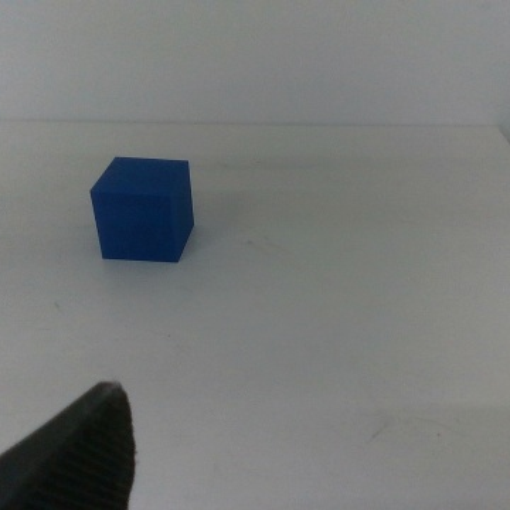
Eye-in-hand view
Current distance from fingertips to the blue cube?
Approximately 12.3 inches
